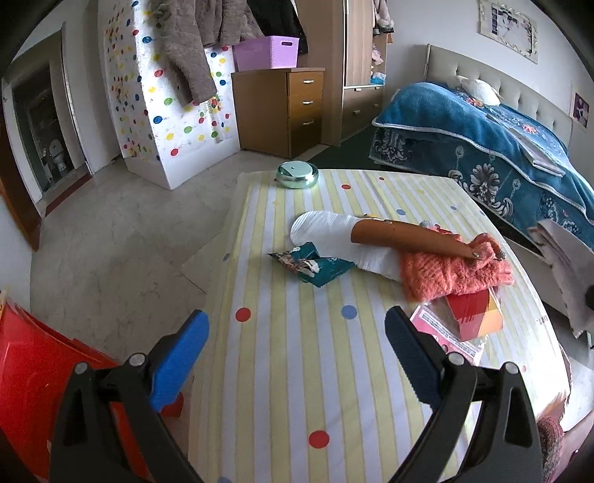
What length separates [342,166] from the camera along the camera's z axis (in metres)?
1.284

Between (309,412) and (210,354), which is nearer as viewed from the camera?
(309,412)

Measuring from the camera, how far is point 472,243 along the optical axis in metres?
0.212

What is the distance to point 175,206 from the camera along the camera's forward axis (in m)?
1.094

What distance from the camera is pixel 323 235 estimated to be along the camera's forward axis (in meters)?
0.271

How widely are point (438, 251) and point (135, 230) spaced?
1254 mm

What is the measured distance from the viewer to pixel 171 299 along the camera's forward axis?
71.3 centimetres

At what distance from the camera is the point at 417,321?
0.189 metres

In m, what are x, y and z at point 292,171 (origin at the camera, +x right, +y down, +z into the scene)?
(-0.006, -0.125, 0.347)

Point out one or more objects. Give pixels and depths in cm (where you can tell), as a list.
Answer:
- torn teal snack wrapper [315,266]: 20.6 cm
- red bin [29,364]
- table [297,390]: 15.7 cm
- pink flat packet [441,330]: 18.2 cm
- round green tin [297,174]: 34.3 cm
- blue blanket [482,148]

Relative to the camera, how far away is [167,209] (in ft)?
3.542

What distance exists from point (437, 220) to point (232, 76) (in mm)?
1496

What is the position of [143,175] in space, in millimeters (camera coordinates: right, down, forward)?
(-1119, -546, 1331)

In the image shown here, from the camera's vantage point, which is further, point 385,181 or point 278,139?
point 278,139

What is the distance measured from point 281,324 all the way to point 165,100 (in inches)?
50.78

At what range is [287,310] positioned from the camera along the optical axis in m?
0.209

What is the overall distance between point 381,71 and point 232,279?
2.575 m

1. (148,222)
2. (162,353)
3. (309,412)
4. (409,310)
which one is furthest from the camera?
(148,222)
